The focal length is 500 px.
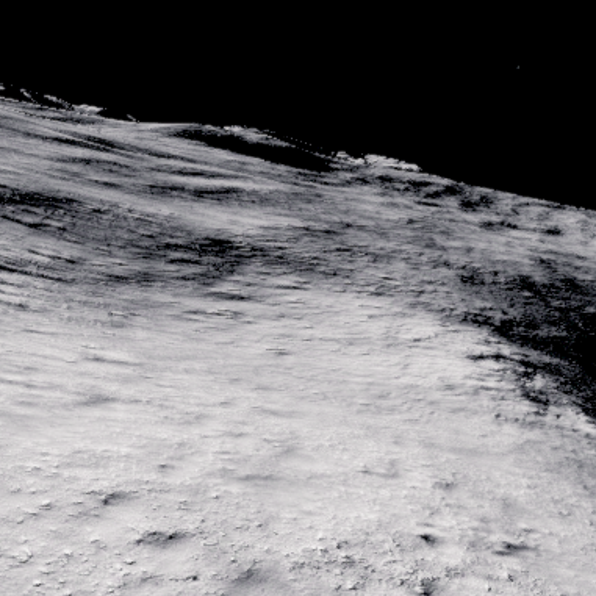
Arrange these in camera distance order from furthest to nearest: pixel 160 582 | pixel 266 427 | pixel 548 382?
1. pixel 548 382
2. pixel 266 427
3. pixel 160 582

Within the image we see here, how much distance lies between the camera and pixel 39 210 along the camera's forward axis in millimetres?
33612

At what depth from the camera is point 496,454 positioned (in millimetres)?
12370

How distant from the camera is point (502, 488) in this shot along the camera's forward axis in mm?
10282

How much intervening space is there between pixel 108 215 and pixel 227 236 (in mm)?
9981

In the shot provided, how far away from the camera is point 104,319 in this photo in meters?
18.4

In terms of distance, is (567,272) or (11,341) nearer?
(11,341)

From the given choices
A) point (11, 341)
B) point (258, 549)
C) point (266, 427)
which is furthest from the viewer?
point (11, 341)

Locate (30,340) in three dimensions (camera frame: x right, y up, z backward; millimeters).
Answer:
(-7473, -1174, -13491)

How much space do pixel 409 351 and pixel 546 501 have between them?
1327 centimetres

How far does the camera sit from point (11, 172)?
42.9 meters

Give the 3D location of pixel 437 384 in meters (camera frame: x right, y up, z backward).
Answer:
(5.02, -3.13, -18.72)

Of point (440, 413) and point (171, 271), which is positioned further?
point (171, 271)

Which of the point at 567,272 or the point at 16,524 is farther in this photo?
the point at 567,272

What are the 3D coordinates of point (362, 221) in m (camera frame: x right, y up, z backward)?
(8.70, 10.69, -70.19)

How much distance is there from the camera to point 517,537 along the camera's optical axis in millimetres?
8343

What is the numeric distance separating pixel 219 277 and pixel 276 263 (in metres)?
7.80

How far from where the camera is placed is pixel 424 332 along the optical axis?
27963mm

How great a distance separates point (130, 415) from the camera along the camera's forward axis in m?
9.91

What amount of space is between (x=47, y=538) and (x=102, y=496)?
3.82 ft

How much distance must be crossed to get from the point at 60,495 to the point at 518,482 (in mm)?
8948

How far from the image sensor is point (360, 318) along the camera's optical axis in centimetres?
2855

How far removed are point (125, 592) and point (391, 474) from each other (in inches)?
236
